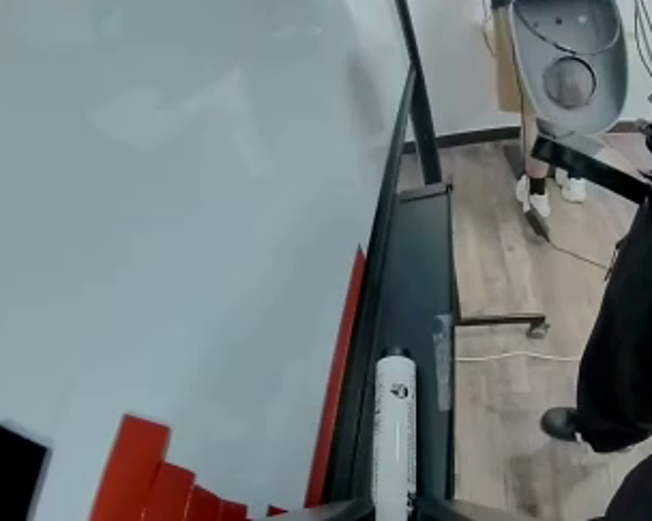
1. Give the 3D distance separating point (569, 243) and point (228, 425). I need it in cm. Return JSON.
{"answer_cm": 138.1}
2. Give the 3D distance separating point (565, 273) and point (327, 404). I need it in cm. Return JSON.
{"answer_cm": 120.9}
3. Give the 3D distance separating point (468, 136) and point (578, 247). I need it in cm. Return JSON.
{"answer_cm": 97.1}
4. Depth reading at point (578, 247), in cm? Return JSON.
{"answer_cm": 103.1}
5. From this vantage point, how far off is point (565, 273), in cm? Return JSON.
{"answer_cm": 97.8}
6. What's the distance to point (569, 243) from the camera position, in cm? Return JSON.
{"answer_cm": 106.1}
